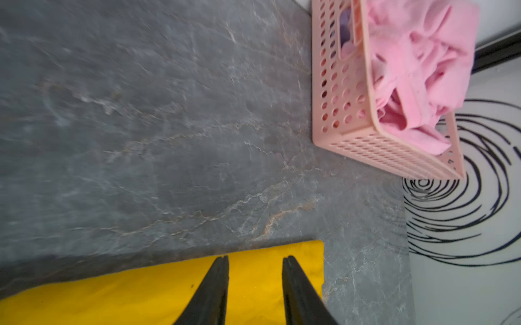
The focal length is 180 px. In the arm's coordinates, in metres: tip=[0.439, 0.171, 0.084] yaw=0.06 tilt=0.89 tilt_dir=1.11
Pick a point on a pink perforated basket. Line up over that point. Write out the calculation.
Pink perforated basket: at (348, 132)
Spot straight below the gripper: (213, 247)
Error right in the image ≈ 0.121 m
Error up in the image ≈ 0.105 m
Image right, in the arm's axes = (cos(yaw), sin(yaw)) = (cos(0.06), sin(0.06)) = (0.998, 0.060)
Image up, in the arm's axes = (-sin(yaw), cos(yaw)) = (-0.060, 0.998)
Move = error right · image right + error up · image up = 0.121 · (0.998, 0.060) + 0.105 · (-0.060, 0.998) = (0.114, 0.112) m
New position = tip + move = (0.439, 0.171) + (0.114, 0.112) = (0.553, 0.283) m
Length of the move = √(0.114² + 0.112²) = 0.160 m
Lined up before the move (within 0.02 m)? 0.160 ≥ 0.02, so no
